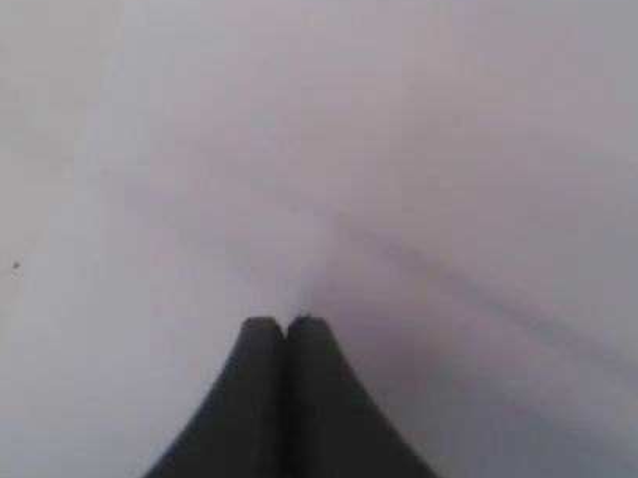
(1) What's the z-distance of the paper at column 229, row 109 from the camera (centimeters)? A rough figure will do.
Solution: 16
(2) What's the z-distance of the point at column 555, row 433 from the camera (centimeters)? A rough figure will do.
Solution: 13
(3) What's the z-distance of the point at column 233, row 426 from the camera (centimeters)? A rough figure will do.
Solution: 9
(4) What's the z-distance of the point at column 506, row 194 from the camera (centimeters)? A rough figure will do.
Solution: 15
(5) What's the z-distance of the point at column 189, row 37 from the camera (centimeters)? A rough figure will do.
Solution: 17
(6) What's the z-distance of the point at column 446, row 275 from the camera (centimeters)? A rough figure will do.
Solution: 14
